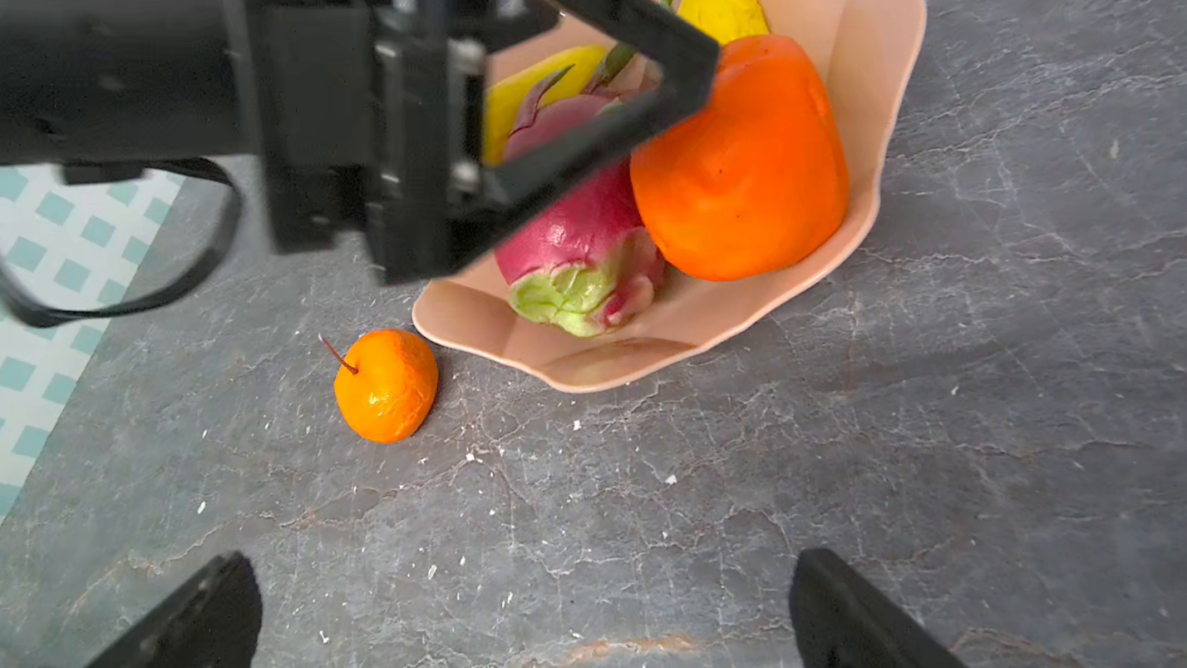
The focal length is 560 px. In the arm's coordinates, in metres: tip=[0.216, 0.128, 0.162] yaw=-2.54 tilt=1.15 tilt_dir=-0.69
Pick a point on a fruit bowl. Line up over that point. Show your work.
Fruit bowl: pixel (857, 29)
Where the gripper would land: (739, 639)
Gap right in the image: about 0.105 m
Gap up in the image: about 0.196 m
Image right, in the arm's axes = (cos(yaw), sin(yaw)) = (cos(-2.54), sin(-2.54)) = (-0.824, -0.566)
Image up, in the arm's axes = (-sin(yaw), cos(yaw)) = (0.566, -0.824)
Move = gap right * image right + gap up * image up = 0.105 * (-0.824, -0.566) + 0.196 * (0.566, -0.824) = (0.024, -0.221) m
New position = tip + move = (0.216, 0.128) + (0.024, -0.221) = (0.240, -0.093) m
Distance to move = sqrt(0.024^2 + (-0.221)^2) = 0.222 m
Lined up already (within 0.02 m)? 0.222 >= 0.02, so no
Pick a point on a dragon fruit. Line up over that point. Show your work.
Dragon fruit: pixel (579, 264)
Where the gripper would land: (739, 639)
Gap right in the image: about -0.016 m
Gap up in the image: about 0.113 m
Image right, in the arm's axes = (cos(yaw), sin(yaw)) = (cos(-2.54), sin(-2.54)) = (-0.824, -0.566)
Image up, in the arm's axes = (-sin(yaw), cos(yaw)) = (0.566, -0.824)
Move = gap right * image right + gap up * image up = -0.016 * (-0.824, -0.566) + 0.113 * (0.566, -0.824) = (0.077, -0.084) m
New position = tip + move = (0.216, 0.128) + (0.077, -0.084) = (0.293, 0.044) m
Distance to move = sqrt(0.077^2 + (-0.084)^2) = 0.114 m
Lined up already (within 0.02 m)? 0.114 >= 0.02, so no
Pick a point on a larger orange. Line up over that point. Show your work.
Larger orange: pixel (741, 181)
Where the gripper would land: (739, 639)
Gap right in the image: about 0.048 m
Gap up in the image: about 0.107 m
Image right, in the arm's axes = (cos(yaw), sin(yaw)) = (cos(-2.54), sin(-2.54)) = (-0.824, -0.566)
Image up, in the arm's axes = (-sin(yaw), cos(yaw)) = (0.566, -0.824)
Move = gap right * image right + gap up * image up = 0.048 * (-0.824, -0.566) + 0.107 * (0.566, -0.824) = (0.021, -0.115) m
New position = tip + move = (0.216, 0.128) + (0.021, -0.115) = (0.237, 0.013) m
Distance to move = sqrt(0.021^2 + (-0.115)^2) = 0.117 m
Lined up already (within 0.02 m)? 0.117 >= 0.02, so no
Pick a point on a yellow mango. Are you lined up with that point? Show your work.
Yellow mango: pixel (718, 5)
Where the gripper would land: (739, 639)
Gap right in the image: about 0.058 m, after correcting for the viewing angle (in raw pixels, the point is left of the landing spot)
Gap up in the image: about 0.233 m
Image right, in the arm's axes = (cos(yaw), sin(yaw)) = (cos(-2.54), sin(-2.54)) = (-0.824, -0.566)
Image up, in the arm's axes = (-sin(yaw), cos(yaw)) = (0.566, -0.824)
Move = gap right * image right + gap up * image up = 0.058 * (-0.824, -0.566) + 0.233 * (0.566, -0.824) = (0.084, -0.225) m
New position = tip + move = (0.216, 0.128) + (0.084, -0.225) = (0.300, -0.097) m
Distance to move = sqrt(0.084^2 + (-0.225)^2) = 0.240 m
Lined up (within 0.02 m)? 0.240 >= 0.02, so no
